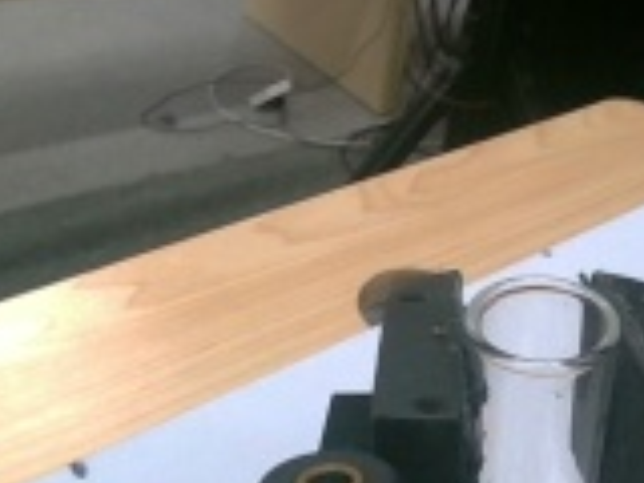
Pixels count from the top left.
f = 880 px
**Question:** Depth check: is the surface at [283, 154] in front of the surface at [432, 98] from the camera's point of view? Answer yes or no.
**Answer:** No

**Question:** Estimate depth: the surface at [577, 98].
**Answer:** Approximately 1.40 m

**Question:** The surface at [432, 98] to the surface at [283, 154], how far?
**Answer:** Approximately 0.38 m

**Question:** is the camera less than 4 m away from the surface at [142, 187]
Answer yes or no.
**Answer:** Yes

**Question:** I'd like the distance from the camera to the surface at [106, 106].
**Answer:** Approximately 1.85 m

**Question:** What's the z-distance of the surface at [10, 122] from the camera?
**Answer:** Approximately 1.77 m

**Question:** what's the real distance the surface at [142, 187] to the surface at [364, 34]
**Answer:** Approximately 0.58 m

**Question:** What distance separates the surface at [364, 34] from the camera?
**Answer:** Approximately 1.87 m

